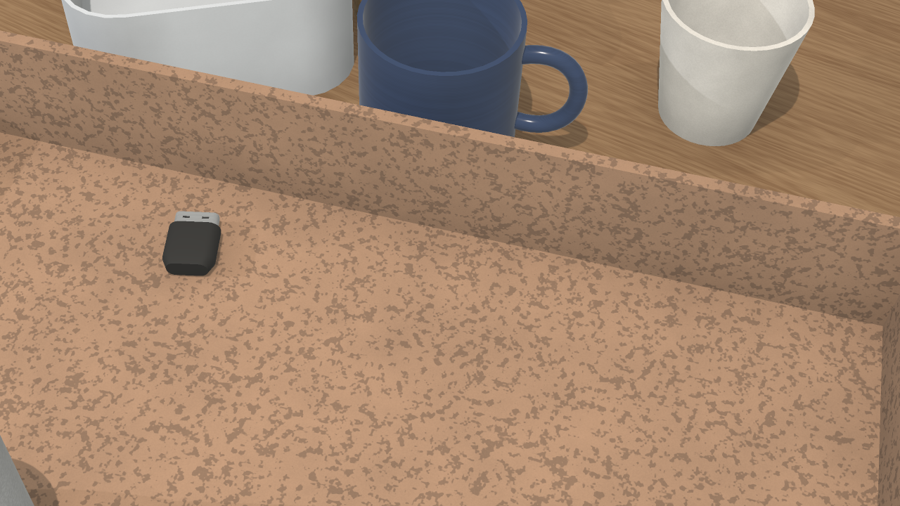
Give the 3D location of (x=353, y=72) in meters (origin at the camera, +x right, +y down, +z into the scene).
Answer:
(-0.058, -0.109, 0.726)

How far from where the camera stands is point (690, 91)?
667 mm

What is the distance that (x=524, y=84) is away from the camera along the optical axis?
2.381 ft

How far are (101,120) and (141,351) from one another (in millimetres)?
139

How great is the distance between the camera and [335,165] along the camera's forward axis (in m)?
0.629

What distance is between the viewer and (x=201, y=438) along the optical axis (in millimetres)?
559

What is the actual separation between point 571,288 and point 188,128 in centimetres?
21.8

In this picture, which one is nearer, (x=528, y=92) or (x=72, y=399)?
(x=72, y=399)

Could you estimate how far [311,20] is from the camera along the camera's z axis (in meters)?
0.669

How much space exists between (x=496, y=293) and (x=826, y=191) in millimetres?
206

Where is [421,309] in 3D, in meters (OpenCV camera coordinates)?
(-0.014, 0.029, 0.611)

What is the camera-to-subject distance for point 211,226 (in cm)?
62.6

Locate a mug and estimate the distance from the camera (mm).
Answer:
(455, 49), 699 mm

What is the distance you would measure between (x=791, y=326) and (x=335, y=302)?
23.3 cm

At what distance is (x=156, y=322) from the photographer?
600mm

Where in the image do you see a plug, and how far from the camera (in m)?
(192, 243), 0.618 m

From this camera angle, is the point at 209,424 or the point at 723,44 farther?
the point at 723,44

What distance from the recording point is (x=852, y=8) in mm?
784
